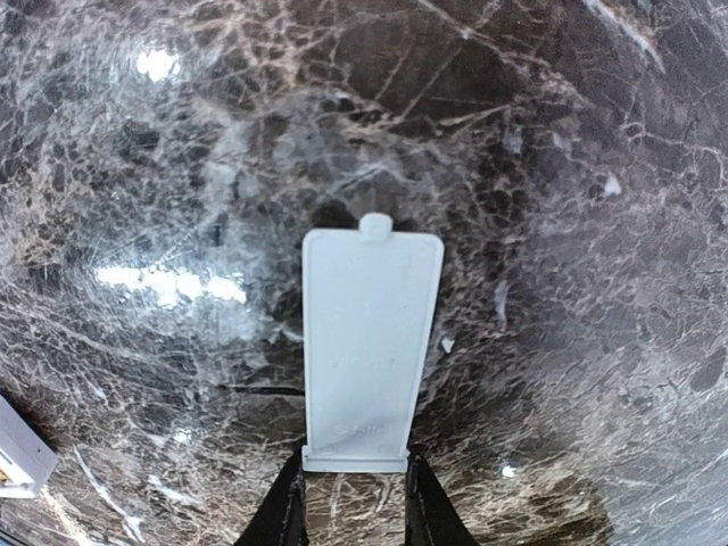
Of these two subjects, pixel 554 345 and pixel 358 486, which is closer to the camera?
pixel 554 345

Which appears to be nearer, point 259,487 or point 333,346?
point 333,346

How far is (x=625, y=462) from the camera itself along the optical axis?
98 millimetres

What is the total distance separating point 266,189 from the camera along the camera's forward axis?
0.207 ft

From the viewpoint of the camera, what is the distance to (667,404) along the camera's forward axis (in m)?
0.09

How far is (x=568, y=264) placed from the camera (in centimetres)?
6.8

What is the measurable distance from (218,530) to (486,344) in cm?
11.8

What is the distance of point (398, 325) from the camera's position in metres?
0.07

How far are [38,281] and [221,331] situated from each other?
4.9 cm

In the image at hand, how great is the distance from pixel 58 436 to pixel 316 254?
0.12m

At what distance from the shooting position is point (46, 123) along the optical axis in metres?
0.06

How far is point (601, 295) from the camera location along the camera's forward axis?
0.07 m

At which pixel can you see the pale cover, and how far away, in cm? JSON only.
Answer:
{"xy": [366, 342], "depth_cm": 7.5}

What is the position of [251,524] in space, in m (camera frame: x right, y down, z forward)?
(-0.019, 0.048, 0.062)

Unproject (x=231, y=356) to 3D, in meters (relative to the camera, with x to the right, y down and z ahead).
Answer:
(-0.026, 0.017, 0.079)

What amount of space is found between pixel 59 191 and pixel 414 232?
0.233 ft

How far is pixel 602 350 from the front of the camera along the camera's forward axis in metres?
0.08

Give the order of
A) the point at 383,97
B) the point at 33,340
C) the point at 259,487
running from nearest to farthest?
the point at 383,97 < the point at 33,340 < the point at 259,487
